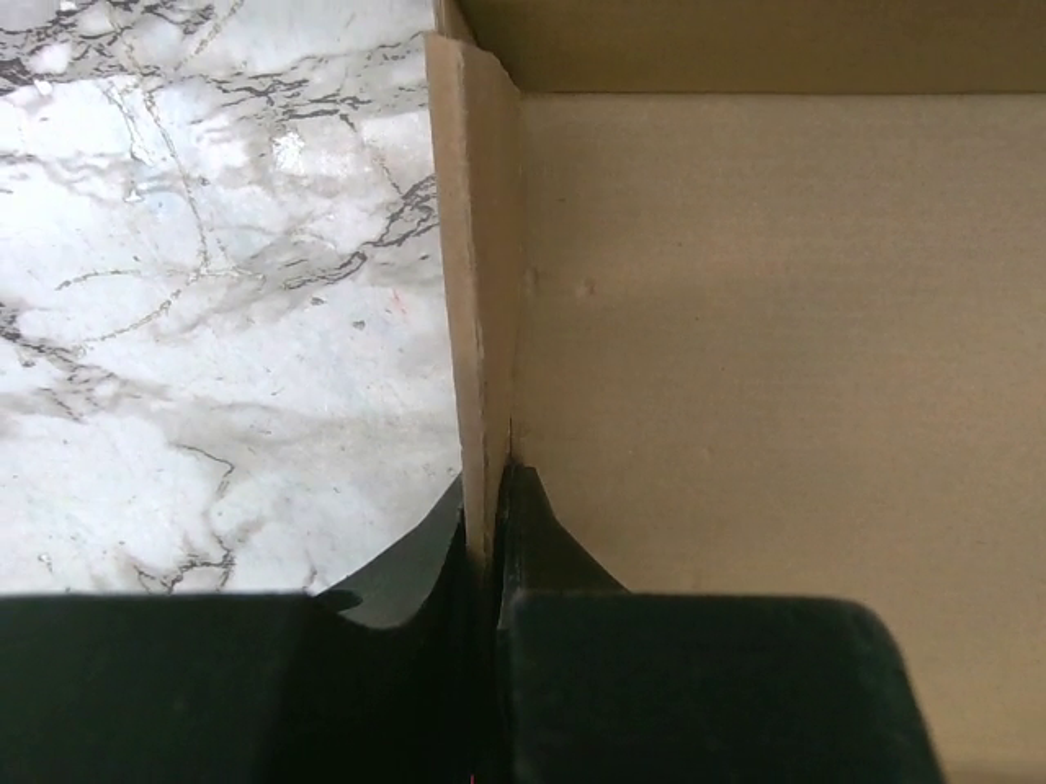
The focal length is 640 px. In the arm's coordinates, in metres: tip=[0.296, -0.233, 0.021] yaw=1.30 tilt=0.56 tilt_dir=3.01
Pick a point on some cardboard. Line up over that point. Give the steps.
Cardboard: pixel (746, 309)
Going straight down, the gripper lands at: (503, 461)
Error right in the picture ~ 0.056 m
Error up in the picture ~ 0.038 m
Picture right, in the arm's axes = (cos(yaw), sin(yaw)) = (cos(1.30), sin(1.30)) = (0.267, 0.964)
Picture up, in the arm's axes = (-sin(yaw), cos(yaw)) = (-0.964, 0.267)
Move = error right * picture right + error up * picture up = 0.056 * (0.267, 0.964) + 0.038 * (-0.964, 0.267) = (-0.022, 0.064) m
New position = tip + move = (0.296, -0.233) + (-0.022, 0.064) = (0.274, -0.169) m
Distance to move = sqrt((-0.022)**2 + 0.064**2) = 0.068 m
Already lined up (within 0.02 m)? 0.068 >= 0.02, so no
